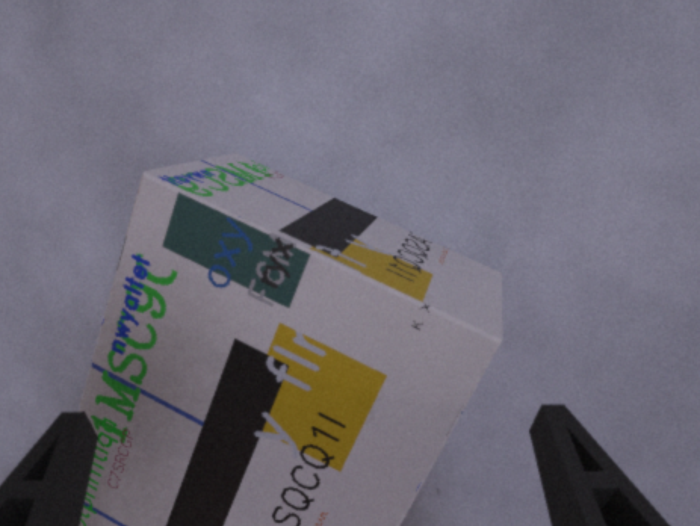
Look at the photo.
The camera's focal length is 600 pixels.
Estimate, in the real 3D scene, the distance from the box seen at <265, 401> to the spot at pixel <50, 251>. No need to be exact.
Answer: 12 centimetres
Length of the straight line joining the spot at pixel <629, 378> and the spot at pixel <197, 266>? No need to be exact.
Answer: 12 centimetres
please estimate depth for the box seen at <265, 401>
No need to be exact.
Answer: 14 centimetres
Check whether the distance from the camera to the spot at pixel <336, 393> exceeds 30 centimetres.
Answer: no
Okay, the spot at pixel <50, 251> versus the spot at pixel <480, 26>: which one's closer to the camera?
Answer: the spot at pixel <480, 26>
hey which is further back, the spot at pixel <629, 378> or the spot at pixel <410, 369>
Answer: the spot at pixel <629, 378>
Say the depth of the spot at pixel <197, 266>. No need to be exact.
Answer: 14 centimetres
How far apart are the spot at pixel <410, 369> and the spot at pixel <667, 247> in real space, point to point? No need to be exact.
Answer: 8 centimetres
